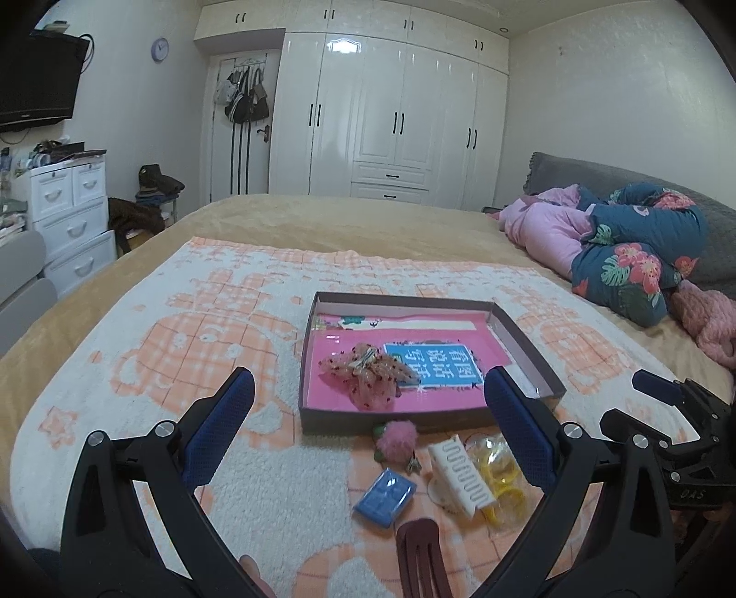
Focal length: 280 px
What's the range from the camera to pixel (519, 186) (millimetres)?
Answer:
2373 mm
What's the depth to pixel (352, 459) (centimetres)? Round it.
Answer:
22 cm
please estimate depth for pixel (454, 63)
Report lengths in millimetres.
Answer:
2104 mm
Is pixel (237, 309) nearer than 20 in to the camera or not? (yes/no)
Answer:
yes
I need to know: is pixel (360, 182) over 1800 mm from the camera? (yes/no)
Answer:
yes
